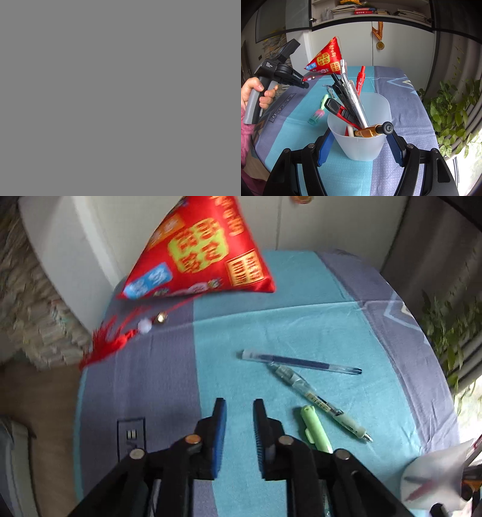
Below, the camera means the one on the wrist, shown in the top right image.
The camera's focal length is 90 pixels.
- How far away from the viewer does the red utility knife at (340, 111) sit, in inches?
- It's roughly 4.1in from the lens.
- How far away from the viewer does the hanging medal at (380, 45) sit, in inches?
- It's roughly 22.3in from the lens.
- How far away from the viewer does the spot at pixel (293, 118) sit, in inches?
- It's roughly 8.5in from the lens.
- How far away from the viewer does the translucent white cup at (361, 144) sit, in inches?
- It's roughly 3.6in from the lens.
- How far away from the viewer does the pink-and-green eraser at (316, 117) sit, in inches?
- It's roughly 8.3in from the lens.
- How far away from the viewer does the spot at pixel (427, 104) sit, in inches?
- It's roughly 18.9in from the lens.
